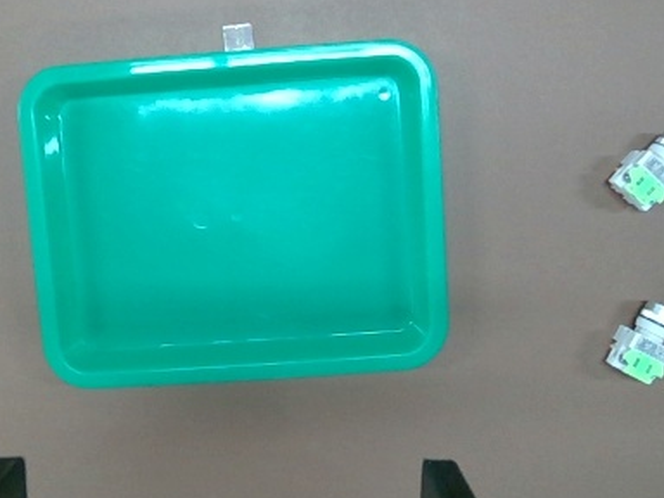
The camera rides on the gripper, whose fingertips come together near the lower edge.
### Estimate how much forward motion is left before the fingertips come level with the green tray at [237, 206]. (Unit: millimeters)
404 millimeters

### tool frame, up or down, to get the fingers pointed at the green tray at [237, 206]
up

